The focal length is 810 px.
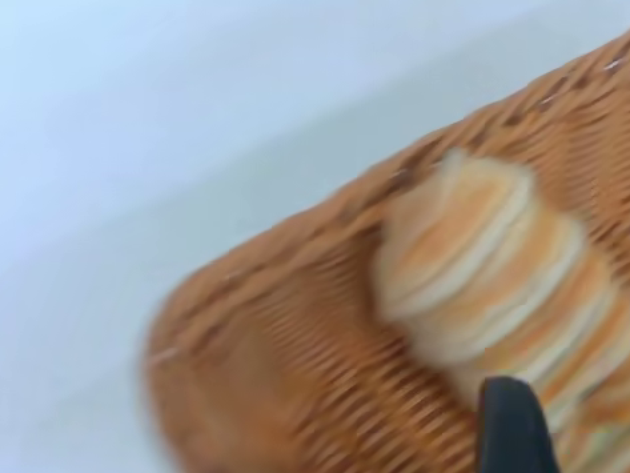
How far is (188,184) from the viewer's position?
345 mm

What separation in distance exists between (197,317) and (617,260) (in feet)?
0.574

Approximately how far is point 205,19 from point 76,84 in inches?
2.48

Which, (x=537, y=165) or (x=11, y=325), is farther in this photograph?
(x=11, y=325)

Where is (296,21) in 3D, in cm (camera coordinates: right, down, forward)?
(-0.8, -9.7, 37.1)

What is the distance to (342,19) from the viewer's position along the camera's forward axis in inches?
14.61

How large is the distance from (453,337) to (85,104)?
0.198m

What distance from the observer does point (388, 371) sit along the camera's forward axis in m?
0.306

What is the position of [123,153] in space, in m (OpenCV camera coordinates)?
(-0.080, -0.035, 0.349)

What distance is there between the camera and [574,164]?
11.43 inches

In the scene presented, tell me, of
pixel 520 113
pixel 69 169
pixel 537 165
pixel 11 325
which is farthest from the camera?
pixel 69 169

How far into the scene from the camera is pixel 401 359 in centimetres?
30.7

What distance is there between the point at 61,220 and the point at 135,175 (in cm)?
3.4

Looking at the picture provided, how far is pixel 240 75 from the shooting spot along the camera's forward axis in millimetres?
362

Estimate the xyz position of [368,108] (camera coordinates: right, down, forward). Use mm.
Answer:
(23, -56, 357)

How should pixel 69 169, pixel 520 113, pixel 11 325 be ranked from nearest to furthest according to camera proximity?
1. pixel 520 113
2. pixel 11 325
3. pixel 69 169

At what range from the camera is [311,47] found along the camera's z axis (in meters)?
0.366

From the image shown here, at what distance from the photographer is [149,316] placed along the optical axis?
0.324m

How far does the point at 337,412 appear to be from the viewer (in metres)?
0.299

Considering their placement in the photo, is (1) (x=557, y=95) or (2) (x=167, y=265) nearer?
(1) (x=557, y=95)

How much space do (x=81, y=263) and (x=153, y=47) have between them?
102 mm

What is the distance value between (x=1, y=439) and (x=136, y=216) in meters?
0.098

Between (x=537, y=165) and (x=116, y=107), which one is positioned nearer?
(x=537, y=165)
